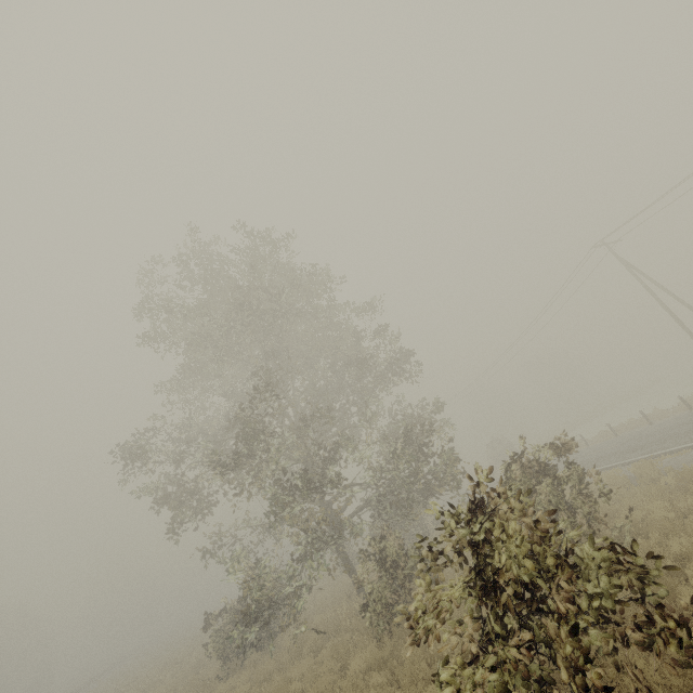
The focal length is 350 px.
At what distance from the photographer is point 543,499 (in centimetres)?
889

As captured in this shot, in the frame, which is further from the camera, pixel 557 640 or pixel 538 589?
pixel 538 589

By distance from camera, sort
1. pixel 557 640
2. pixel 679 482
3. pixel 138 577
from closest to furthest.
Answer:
pixel 557 640 → pixel 679 482 → pixel 138 577

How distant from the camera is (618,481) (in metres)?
13.0

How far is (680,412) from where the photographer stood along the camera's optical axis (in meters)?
21.5

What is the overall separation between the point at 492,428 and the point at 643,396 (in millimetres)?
30624

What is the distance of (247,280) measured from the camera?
16203 mm

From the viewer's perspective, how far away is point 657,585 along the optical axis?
146 inches

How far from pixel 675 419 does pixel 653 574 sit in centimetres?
2127

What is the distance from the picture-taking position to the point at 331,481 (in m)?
11.9

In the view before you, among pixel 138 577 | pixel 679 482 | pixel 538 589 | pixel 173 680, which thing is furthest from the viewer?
pixel 138 577

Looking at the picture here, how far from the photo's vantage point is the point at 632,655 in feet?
16.6

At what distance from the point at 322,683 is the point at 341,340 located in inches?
573

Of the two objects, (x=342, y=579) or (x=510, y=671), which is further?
(x=342, y=579)

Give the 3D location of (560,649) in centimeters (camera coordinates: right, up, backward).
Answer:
(201, -285, -326)

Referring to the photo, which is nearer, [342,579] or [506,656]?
[506,656]

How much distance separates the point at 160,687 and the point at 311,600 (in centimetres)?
791

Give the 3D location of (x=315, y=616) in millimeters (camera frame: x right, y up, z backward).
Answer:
(-1425, -12475, -16000)

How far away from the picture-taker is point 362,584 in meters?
11.2
